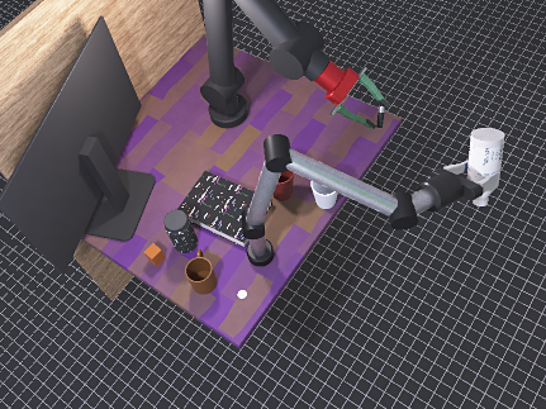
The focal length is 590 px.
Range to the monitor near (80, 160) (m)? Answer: approx. 1.40 m
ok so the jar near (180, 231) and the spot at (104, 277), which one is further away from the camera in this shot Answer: the spot at (104, 277)
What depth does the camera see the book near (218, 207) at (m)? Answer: approx. 1.57 m
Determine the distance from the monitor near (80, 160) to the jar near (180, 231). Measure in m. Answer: approx. 0.30 m
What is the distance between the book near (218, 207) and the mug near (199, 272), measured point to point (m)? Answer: approx. 0.19 m
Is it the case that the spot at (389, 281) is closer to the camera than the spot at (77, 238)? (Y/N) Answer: N
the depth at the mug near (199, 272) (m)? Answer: approx. 1.50 m
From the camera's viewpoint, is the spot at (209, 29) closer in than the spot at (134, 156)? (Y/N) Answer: Y
